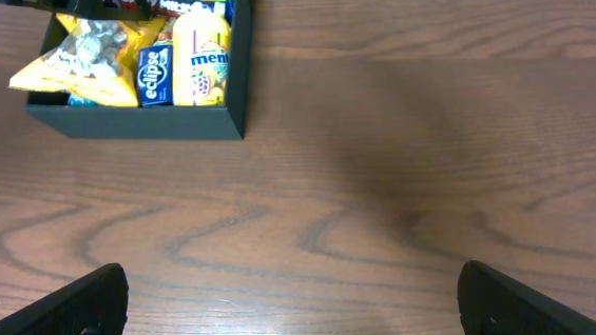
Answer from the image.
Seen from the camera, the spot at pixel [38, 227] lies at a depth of 13.9 in.
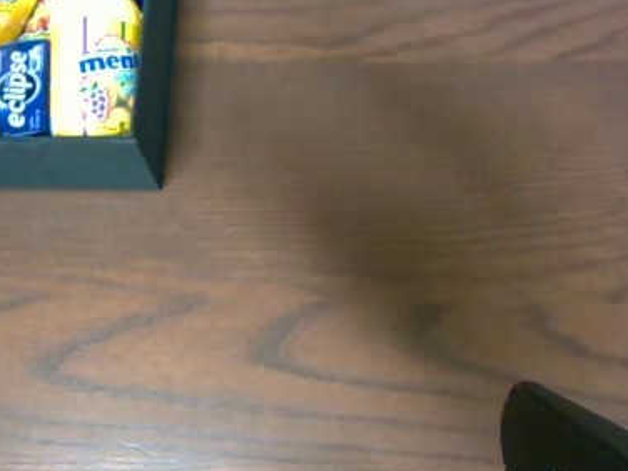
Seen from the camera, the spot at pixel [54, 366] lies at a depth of 12.8 in.
